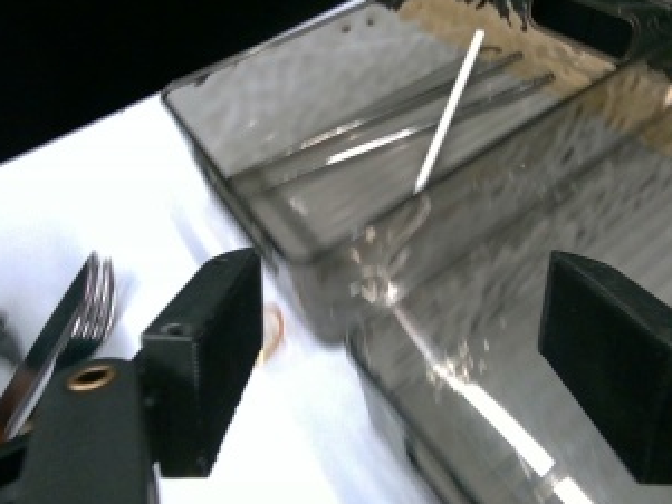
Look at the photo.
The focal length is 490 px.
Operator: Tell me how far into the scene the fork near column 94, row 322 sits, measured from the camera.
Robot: The depth is 271 mm.
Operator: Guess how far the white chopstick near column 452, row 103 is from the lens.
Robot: The white chopstick near column 452, row 103 sits about 329 mm away.
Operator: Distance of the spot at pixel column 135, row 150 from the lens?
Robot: About 369 mm from the camera.
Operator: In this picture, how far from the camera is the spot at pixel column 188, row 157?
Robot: It's about 355 mm away.
